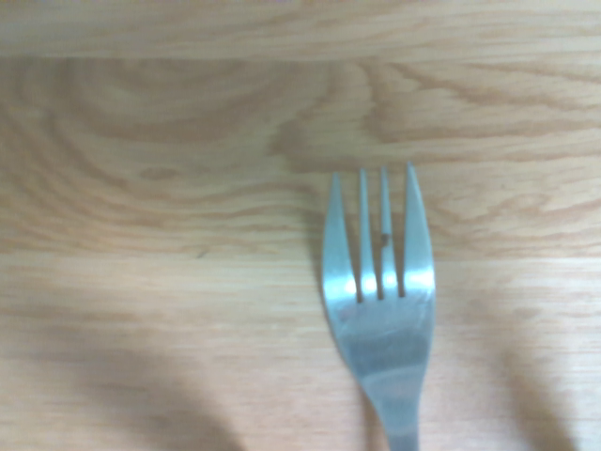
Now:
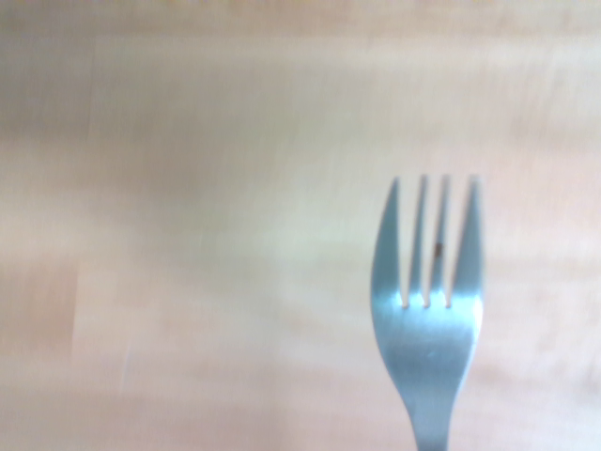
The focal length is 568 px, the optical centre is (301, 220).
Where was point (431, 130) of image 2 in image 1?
[298, 414]
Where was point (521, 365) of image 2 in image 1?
out of view
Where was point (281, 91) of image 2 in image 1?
[42, 354]
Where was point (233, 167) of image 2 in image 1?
out of view
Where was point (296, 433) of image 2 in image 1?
out of view
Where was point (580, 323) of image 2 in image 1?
out of view
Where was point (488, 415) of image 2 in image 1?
out of view
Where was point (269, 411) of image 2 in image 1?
out of view
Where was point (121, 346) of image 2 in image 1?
out of view
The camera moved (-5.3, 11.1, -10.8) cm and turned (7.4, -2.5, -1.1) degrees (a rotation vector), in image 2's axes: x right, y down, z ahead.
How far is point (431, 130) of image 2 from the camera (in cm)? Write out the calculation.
Match in image 1: (298, 414)
Lens distortion: small
Corrected for the turn = (298, 414) rotated by (-7.4, 2.5, 1.1) degrees = (319, 500)
Parallax in y = 500 - 130 = 370 px
Pixels from centre = 500 - 220 = 280 px
Depth = (focal length × move down - pixels from centre × move ahead) / parallax = (568 × 11.1 - 280 × (-10.8)) / 370 = (6304.8 - (-3024)) / 370 = 9328.8 / 370 = 25.2 cm
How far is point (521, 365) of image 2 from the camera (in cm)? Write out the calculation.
Match in image 1: out of view, so can't triangulate
Depth by eye ≈ 24.8 cm
